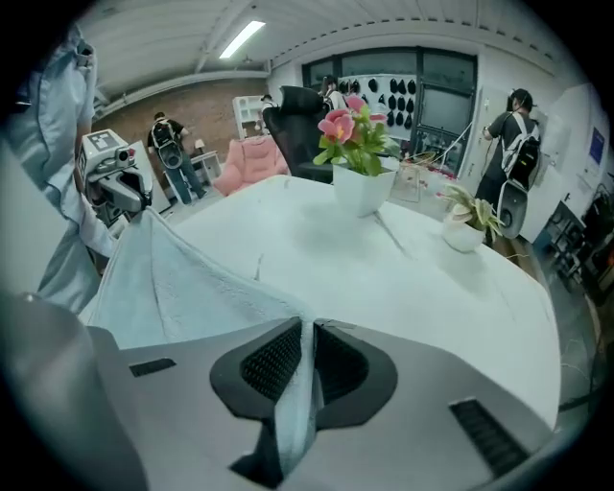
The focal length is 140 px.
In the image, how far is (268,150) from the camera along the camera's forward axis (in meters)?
1.288

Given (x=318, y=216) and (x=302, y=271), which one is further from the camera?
(x=318, y=216)

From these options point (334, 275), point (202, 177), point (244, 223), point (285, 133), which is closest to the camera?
point (334, 275)

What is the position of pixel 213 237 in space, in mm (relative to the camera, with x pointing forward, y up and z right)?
(199, 17, -145)

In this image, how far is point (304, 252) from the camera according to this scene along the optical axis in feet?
0.548

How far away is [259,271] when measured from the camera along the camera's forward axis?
0.499 ft

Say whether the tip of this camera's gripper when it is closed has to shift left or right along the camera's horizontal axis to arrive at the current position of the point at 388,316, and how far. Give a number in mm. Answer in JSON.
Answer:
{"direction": "right", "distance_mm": 76}

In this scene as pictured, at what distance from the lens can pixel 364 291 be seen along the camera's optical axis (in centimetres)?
12.8

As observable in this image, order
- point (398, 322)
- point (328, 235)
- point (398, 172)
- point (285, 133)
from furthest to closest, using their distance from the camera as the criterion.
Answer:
point (398, 172), point (285, 133), point (328, 235), point (398, 322)

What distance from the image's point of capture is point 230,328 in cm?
11.5

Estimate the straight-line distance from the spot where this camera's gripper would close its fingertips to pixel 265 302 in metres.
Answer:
0.039

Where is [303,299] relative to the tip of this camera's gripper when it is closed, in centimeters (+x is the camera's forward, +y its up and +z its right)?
(2.1, 0.6, 0.3)

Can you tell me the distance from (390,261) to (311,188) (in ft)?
0.718

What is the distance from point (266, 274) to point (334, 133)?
7.29 inches

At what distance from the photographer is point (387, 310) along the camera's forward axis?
0.371ft

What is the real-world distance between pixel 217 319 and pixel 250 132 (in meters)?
4.336

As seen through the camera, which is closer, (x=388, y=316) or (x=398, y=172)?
(x=388, y=316)

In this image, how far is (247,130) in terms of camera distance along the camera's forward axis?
286.6 cm

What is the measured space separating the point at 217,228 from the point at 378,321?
253mm

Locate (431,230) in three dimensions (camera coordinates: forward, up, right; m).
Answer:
(0.180, 0.027, 0.187)

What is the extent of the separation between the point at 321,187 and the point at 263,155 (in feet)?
4.577

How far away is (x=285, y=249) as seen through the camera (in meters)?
0.172

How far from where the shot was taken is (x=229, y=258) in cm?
16.8

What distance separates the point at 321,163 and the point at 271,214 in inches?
4.62

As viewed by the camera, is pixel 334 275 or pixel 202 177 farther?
pixel 202 177

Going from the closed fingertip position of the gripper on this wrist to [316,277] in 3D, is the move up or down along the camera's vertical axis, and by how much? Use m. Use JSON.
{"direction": "up", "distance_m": 0.024}

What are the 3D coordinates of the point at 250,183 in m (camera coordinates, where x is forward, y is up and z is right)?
(1.317, 0.644, -0.569)
